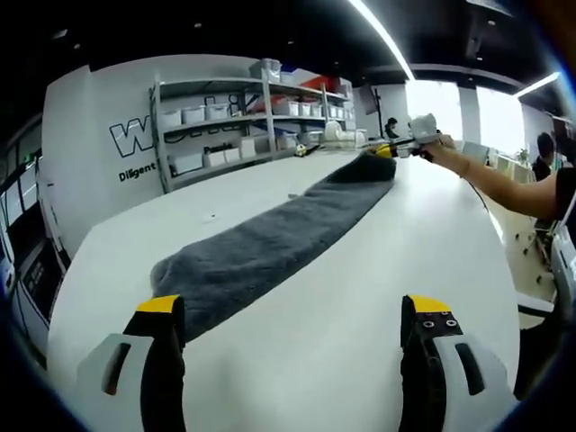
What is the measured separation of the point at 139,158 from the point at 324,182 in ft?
8.006

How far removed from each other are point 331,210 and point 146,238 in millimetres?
431

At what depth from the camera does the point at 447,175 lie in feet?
1.914

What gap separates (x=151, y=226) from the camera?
17.01 inches

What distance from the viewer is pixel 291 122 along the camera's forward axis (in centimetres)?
357.0

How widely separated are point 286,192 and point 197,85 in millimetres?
2304

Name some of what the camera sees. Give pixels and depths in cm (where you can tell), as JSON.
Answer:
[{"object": "seated person", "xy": [546, 153]}, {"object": "white table", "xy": [360, 296], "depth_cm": 17.6}, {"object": "grey towel", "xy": [270, 243], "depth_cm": 28.1}, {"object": "grey wall", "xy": [98, 117]}]

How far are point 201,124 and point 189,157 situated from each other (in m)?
0.443

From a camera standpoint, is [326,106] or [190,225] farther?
[326,106]

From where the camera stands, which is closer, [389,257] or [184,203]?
[389,257]

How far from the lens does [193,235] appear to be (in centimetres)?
35.2

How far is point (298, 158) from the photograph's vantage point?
4.227 feet

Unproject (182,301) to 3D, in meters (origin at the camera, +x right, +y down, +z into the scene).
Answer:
(-0.074, 0.058, 0.105)

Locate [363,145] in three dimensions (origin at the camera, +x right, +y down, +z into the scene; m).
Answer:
(0.547, -0.540, 1.320)

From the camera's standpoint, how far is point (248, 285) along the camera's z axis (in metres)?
0.199

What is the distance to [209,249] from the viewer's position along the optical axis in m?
0.279

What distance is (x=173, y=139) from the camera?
2.054m

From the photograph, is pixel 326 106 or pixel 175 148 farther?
pixel 326 106
